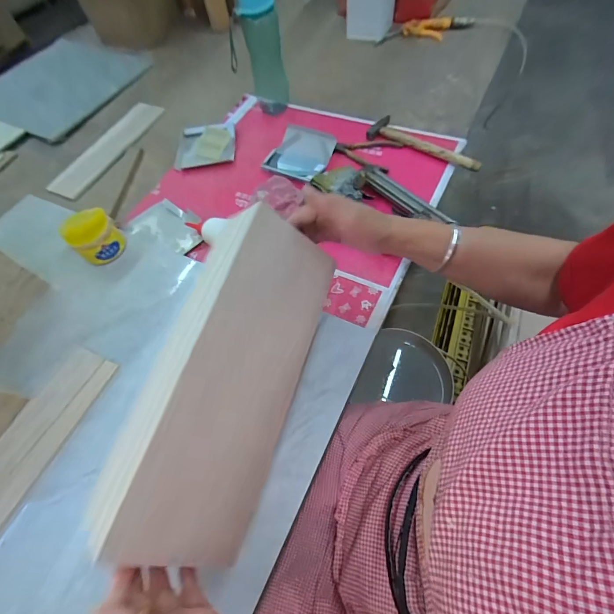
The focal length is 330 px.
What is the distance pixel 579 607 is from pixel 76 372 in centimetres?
57.6

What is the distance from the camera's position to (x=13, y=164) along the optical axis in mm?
804

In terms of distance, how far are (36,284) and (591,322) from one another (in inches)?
28.45

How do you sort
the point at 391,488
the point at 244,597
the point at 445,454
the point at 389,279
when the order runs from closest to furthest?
the point at 445,454 → the point at 244,597 → the point at 391,488 → the point at 389,279

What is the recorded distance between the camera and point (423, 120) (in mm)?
752

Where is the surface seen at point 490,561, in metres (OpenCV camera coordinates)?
(0.100, 0.139, 0.180)

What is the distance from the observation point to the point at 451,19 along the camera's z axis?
936 mm

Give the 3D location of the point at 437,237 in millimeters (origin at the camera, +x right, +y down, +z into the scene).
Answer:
(153, -81, 383)

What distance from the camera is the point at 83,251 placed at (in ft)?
1.832

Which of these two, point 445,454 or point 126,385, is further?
point 126,385

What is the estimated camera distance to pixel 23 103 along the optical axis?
886mm

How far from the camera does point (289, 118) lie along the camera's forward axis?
819 mm

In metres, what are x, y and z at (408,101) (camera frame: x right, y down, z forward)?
(0.249, -0.505, 0.806)

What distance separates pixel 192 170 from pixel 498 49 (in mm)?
941

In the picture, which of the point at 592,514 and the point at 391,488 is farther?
the point at 391,488

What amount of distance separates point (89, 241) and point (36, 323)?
0.524 ft

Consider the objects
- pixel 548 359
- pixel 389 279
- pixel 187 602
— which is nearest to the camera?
pixel 548 359

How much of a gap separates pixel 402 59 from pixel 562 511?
3.508 feet

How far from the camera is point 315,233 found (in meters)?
0.444

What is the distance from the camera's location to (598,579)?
14.5cm

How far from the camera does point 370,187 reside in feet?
2.033

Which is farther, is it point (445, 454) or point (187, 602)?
point (187, 602)

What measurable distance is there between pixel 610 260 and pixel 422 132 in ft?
1.845
